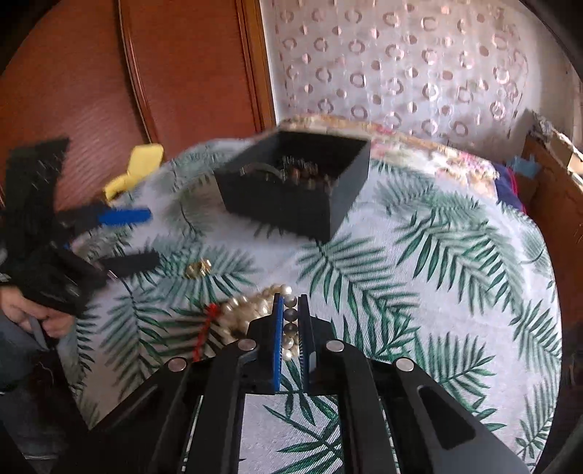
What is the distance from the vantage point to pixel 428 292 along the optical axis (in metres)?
0.152

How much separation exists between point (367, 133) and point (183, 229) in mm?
1225

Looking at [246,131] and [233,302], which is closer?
[233,302]

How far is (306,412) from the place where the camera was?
108 millimetres

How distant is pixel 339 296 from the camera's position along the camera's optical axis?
16.2cm

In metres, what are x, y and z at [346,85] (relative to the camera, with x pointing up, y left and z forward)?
(1.425, -0.495, 1.576)

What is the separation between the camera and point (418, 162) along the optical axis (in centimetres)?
87.2

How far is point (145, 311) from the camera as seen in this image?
0.549 ft

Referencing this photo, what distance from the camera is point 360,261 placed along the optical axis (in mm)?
182

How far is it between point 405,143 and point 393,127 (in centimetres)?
84.3

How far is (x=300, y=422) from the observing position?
104mm

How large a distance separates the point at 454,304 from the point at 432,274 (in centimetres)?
3.4

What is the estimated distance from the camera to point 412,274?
166 millimetres

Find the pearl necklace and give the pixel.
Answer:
[251, 310]

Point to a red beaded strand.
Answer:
[204, 330]

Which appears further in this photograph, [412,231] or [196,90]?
[196,90]

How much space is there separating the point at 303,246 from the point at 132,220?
0.591 ft

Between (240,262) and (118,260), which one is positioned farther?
(240,262)

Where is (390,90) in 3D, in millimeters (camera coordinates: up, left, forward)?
(1308, -841, 1416)
